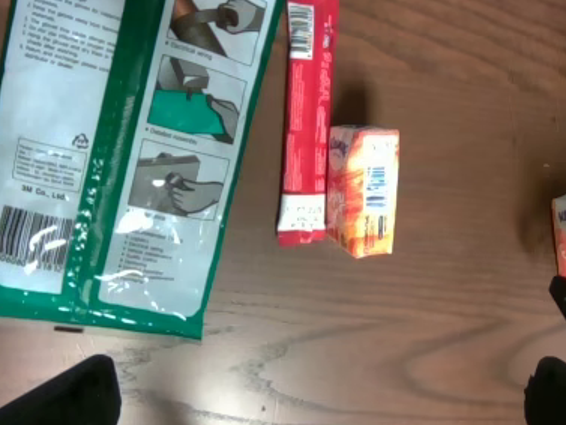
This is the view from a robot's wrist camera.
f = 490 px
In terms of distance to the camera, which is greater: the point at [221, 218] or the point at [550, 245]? The point at [550, 245]
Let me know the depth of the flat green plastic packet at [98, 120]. 271 millimeters
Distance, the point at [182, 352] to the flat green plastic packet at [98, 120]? 156 millimeters
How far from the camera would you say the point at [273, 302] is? 334 millimeters
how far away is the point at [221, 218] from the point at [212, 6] 121 millimeters
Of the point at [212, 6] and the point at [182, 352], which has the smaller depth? The point at [212, 6]
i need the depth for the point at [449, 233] 355 millimeters
